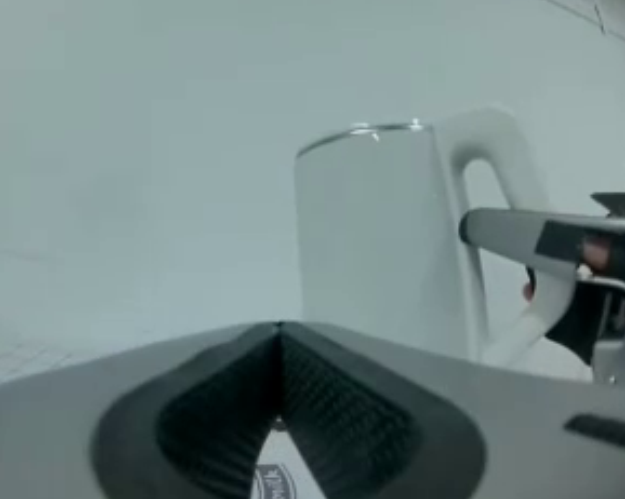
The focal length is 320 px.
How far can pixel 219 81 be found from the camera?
2.271 ft

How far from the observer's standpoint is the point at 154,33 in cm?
62.7

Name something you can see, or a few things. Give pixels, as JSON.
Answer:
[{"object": "kettle", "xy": [381, 245]}]

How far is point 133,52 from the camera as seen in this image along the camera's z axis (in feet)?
2.051

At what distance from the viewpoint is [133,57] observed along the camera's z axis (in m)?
0.628

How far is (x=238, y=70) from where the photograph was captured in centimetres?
69.7
